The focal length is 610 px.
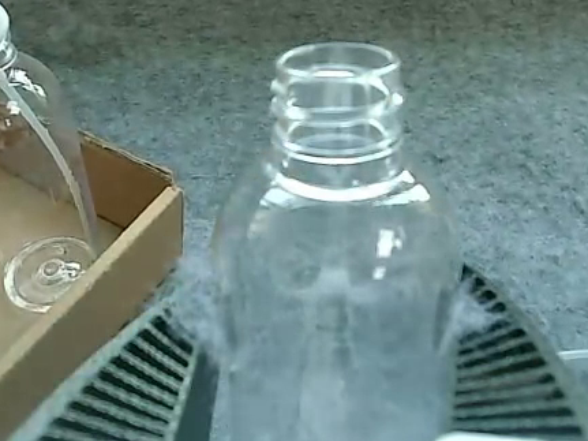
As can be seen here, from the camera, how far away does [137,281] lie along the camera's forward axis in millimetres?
219

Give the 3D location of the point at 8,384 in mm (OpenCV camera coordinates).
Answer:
(-79, 45, 171)

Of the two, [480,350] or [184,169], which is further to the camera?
[184,169]

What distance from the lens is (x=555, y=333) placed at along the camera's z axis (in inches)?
9.64

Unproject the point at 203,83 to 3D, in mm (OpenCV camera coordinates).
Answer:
(-49, -75, 333)

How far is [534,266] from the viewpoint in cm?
26.7

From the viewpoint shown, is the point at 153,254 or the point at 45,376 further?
the point at 153,254

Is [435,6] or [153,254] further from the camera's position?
[435,6]

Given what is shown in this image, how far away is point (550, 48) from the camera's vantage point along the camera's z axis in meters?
0.39

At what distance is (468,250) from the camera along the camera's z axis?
0.882ft

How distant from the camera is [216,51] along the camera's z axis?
35.6cm

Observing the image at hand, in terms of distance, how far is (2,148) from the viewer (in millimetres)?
176

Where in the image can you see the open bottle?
[337, 275]

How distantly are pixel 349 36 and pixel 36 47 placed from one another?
18.6 cm

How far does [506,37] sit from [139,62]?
9.06 inches

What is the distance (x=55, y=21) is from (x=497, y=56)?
0.27m

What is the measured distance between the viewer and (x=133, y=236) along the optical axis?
0.20 metres

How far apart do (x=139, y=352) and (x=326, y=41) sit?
30.1 cm
